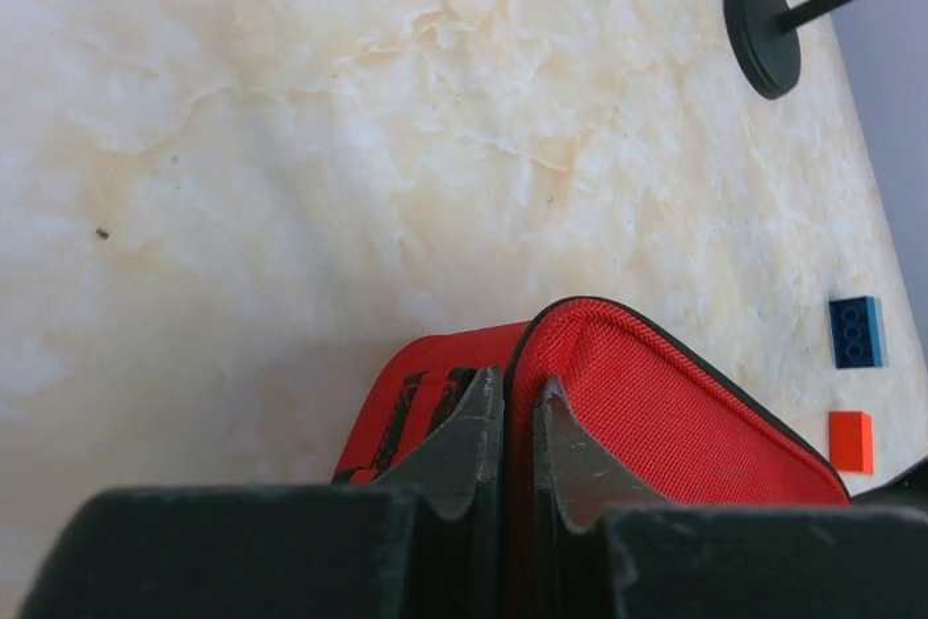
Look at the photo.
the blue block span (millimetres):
62
